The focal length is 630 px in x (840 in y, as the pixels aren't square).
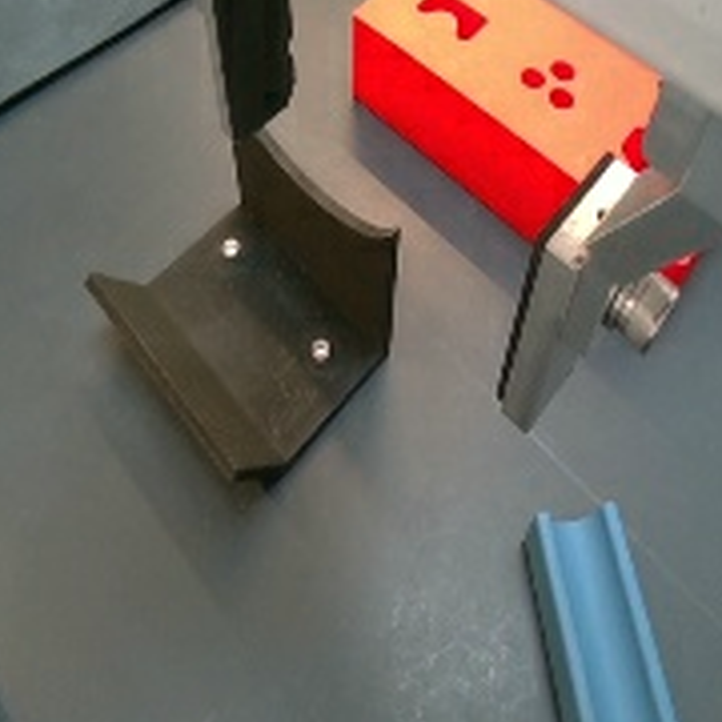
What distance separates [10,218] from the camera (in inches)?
14.95

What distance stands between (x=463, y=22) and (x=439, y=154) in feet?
0.23

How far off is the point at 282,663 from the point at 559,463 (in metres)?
0.15

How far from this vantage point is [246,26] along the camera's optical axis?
0.16 meters

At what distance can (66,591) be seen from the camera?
0.931 ft

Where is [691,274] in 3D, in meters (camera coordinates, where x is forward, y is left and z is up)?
(0.372, -0.196, 0.038)

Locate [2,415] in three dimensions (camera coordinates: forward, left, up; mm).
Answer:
(321, 187, -21)

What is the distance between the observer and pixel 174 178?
39.7cm

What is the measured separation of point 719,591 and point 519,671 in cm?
10.1

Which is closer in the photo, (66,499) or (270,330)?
(66,499)

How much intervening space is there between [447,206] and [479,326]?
71 millimetres

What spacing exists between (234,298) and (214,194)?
72 mm

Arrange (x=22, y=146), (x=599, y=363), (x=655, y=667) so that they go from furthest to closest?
(x=22, y=146) > (x=599, y=363) > (x=655, y=667)

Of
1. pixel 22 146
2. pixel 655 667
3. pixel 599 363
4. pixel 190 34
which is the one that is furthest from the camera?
pixel 190 34

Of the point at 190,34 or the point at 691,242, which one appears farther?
the point at 190,34

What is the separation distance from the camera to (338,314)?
1.131 feet

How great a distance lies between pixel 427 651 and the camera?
277mm

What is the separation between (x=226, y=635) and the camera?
27.8 centimetres

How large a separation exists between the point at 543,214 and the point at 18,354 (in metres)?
0.30

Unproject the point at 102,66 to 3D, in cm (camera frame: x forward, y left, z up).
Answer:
(44.4, 18.7, 16.0)

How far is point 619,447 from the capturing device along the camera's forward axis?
0.32 metres

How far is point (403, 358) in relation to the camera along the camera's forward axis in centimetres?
34.3

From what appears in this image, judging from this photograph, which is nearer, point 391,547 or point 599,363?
point 391,547
